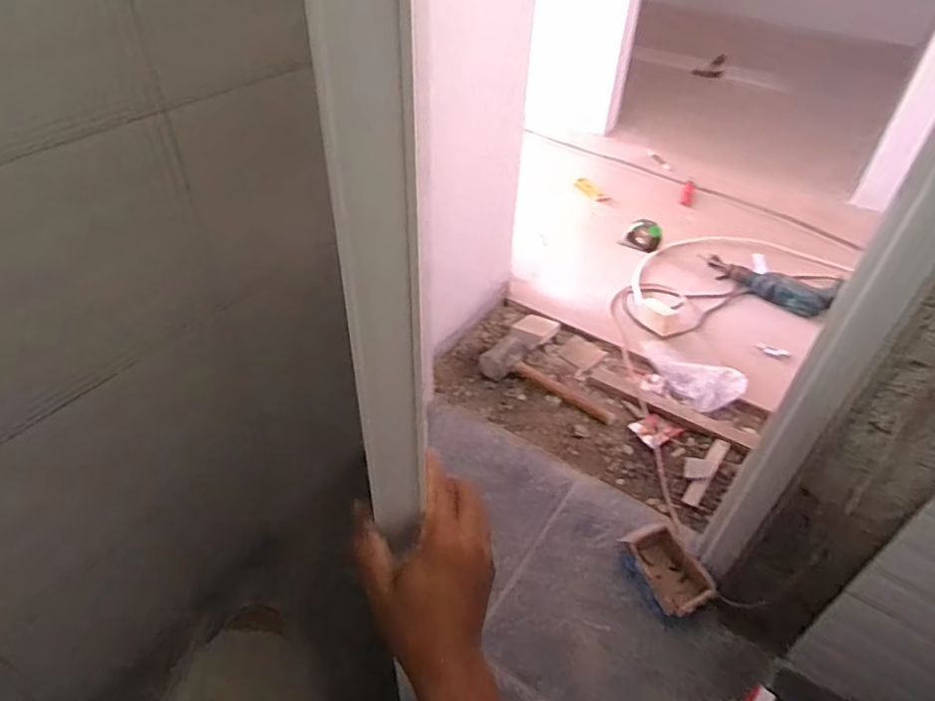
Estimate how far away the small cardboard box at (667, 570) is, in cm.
101.6
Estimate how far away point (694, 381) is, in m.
1.309
